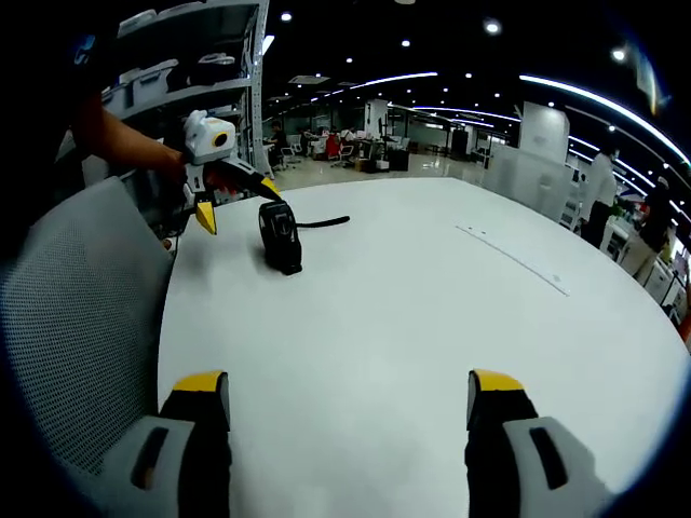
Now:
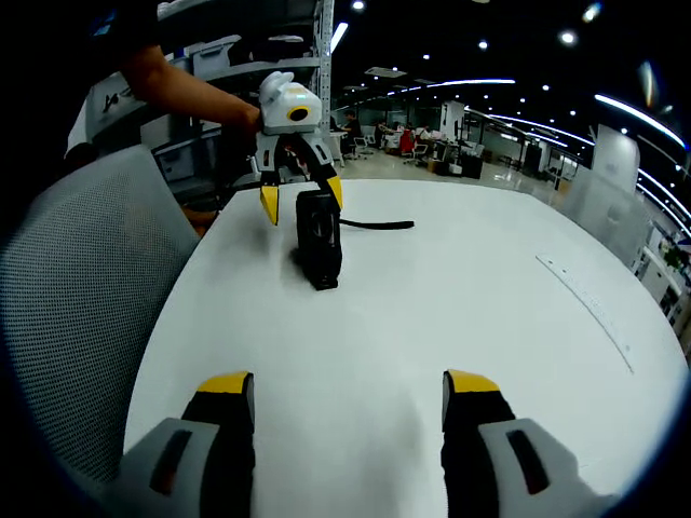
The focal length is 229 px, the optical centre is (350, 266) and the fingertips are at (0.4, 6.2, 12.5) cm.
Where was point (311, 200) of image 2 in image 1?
[272, 209]
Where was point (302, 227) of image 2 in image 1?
[268, 229]
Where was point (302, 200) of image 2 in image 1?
[265, 210]
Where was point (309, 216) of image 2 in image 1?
[274, 220]
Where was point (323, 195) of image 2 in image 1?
[280, 204]
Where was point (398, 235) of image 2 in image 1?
[340, 229]
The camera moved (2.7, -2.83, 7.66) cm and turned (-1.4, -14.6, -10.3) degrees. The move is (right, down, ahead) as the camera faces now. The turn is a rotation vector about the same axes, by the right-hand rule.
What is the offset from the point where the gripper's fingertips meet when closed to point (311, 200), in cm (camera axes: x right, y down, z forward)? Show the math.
In image 1: (272, 209)
Lens distortion: too large to triangulate
Estimated depth: about 22.7 cm
Right of the camera: about -4.0 cm
Down from the camera: about -6.9 cm
Offset = (right, down, depth) - fingertips = (-4.0, -6.9, 22.7) - (0.4, 6.2, 12.5) = (-4.4, -13.1, 10.2) cm
Between the fingers? no
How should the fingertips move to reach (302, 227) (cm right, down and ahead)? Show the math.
In image 1: (268, 229)
Lens distortion: too large to triangulate
Estimated depth: about 23.3 cm
Right of the camera: about -5.0 cm
Down from the camera: about -4.1 cm
Offset = (right, down, depth) - fingertips = (-5.0, -4.1, 23.3) - (0.4, 6.2, 12.5) = (-5.4, -10.3, 10.8) cm
Between the fingers? no
